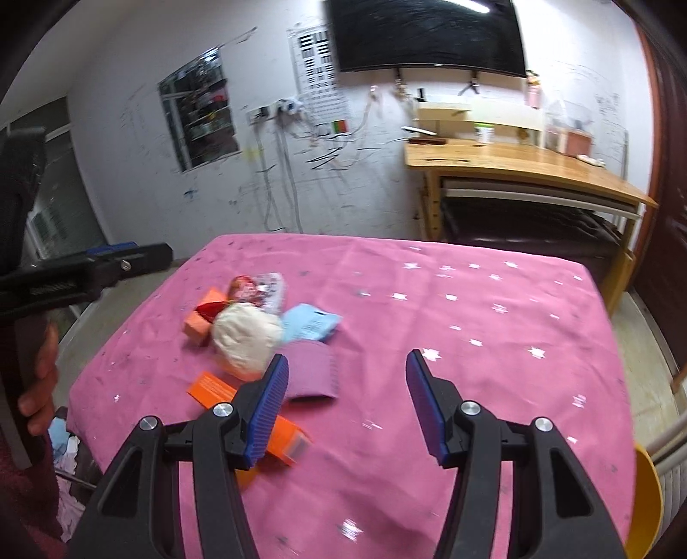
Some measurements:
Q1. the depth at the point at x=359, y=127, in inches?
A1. 47.4 inches.

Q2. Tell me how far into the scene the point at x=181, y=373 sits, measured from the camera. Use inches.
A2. 8.1 inches.

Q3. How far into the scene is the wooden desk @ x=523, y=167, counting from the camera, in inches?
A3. 24.7 inches.

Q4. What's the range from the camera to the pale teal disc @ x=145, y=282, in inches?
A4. No pale teal disc in view.

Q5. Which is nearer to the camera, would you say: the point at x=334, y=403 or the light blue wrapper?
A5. The point at x=334, y=403.

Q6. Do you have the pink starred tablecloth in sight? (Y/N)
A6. Y.

